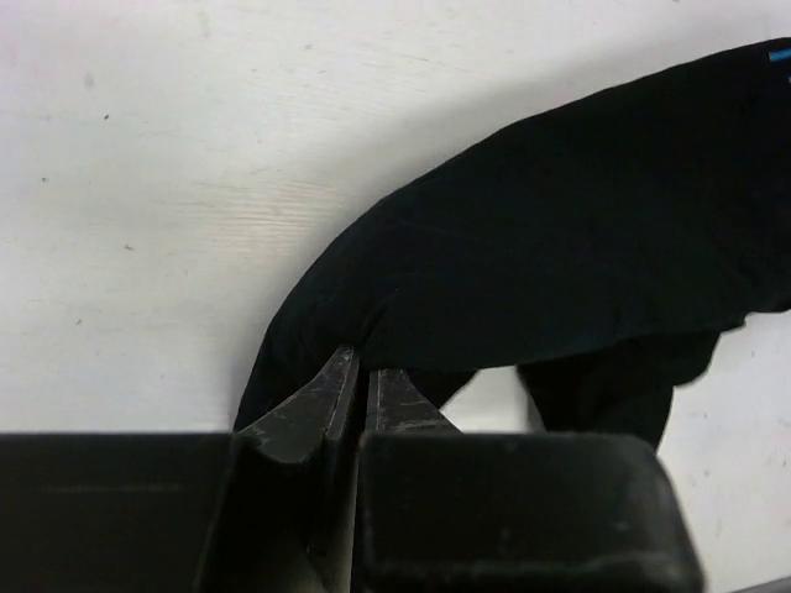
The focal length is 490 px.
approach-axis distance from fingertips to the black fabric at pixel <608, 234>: 12.9 cm
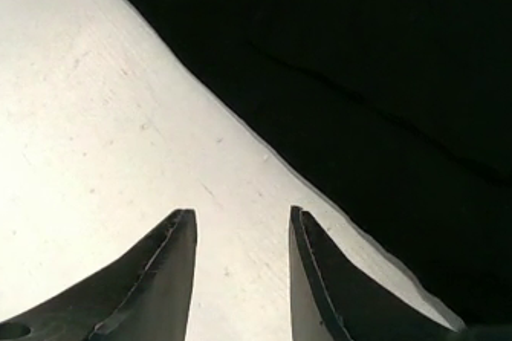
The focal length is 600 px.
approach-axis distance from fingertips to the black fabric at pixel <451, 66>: 16.5 cm
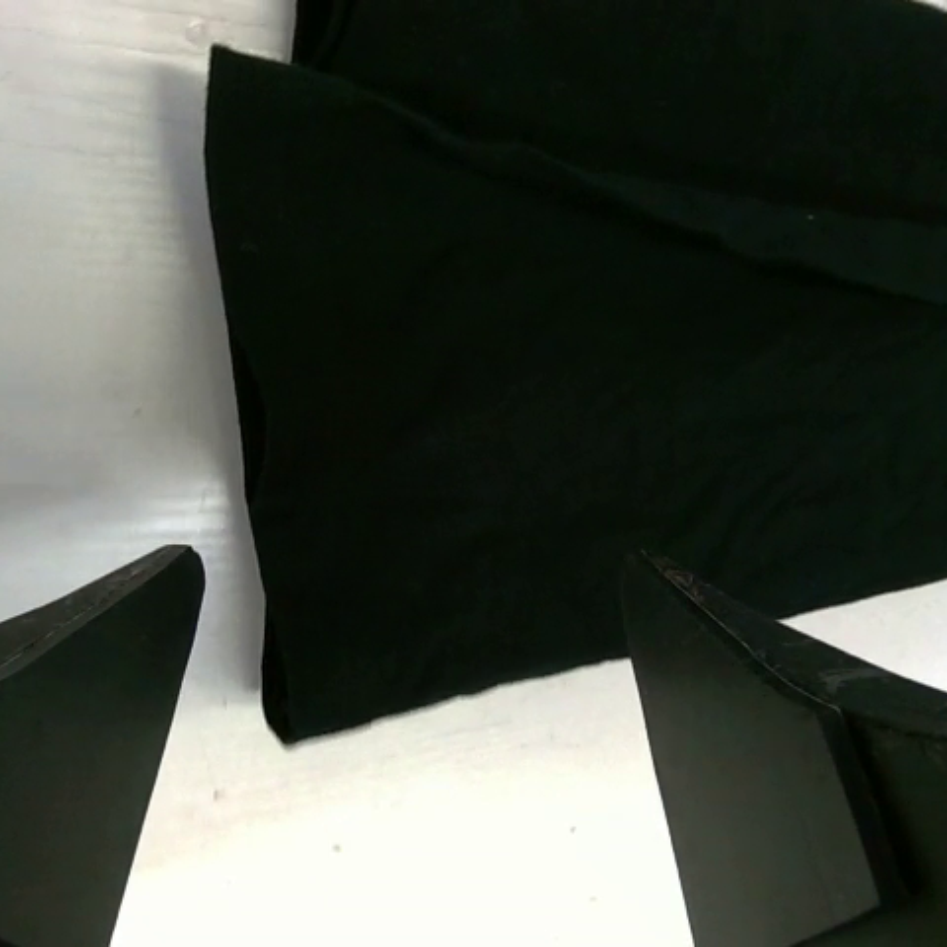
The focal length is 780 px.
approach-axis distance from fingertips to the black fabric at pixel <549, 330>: 7.2 cm
